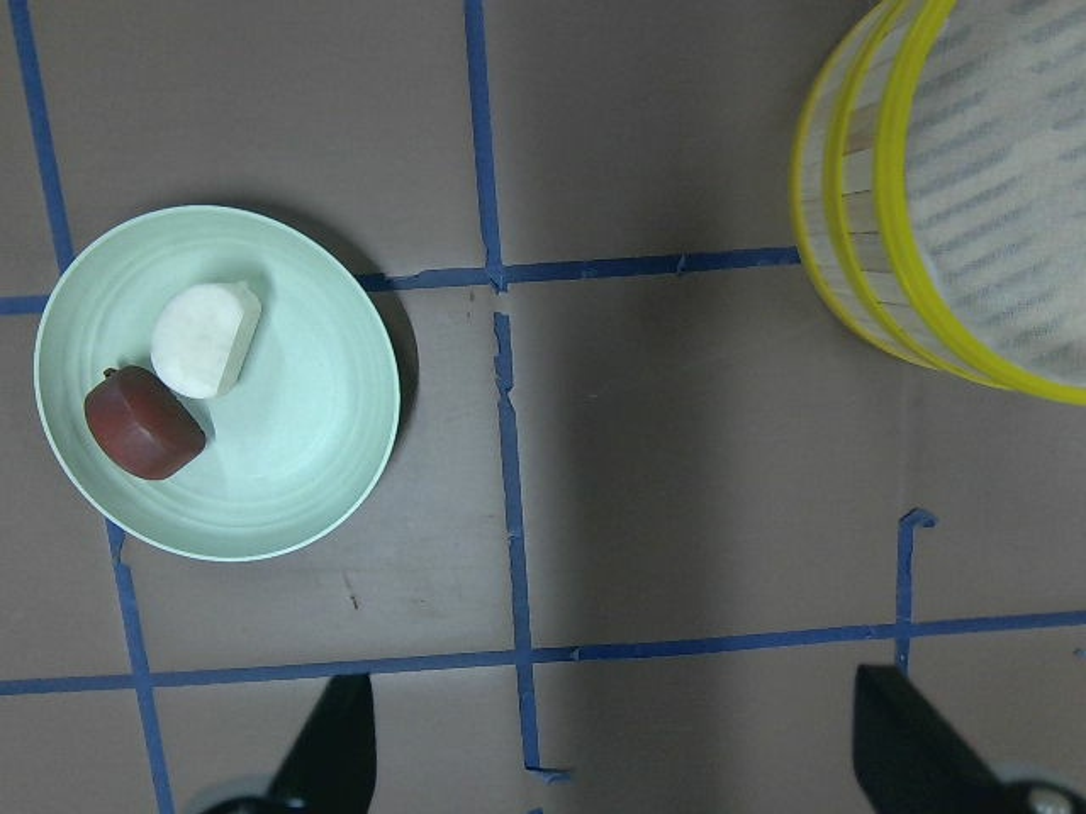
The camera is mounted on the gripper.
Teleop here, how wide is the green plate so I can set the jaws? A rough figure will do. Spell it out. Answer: twenty centimetres
